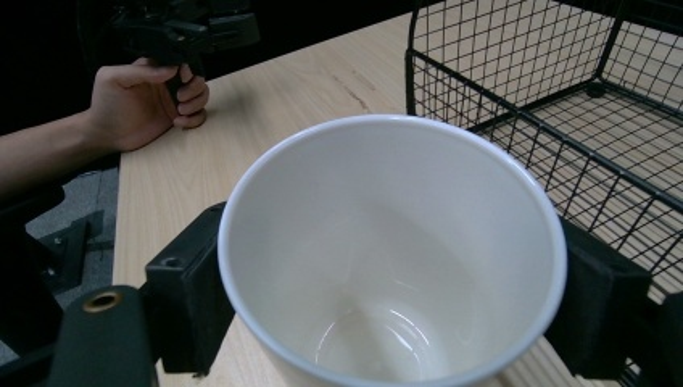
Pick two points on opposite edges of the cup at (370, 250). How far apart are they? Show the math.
Actual span ≈ 6.2 cm
Opposite edges: (218, 250), (564, 250)
Span in pixels = 564 − 218 = 346 px
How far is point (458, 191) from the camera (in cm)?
8.8
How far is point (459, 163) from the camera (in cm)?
8.4
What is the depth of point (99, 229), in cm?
130.1
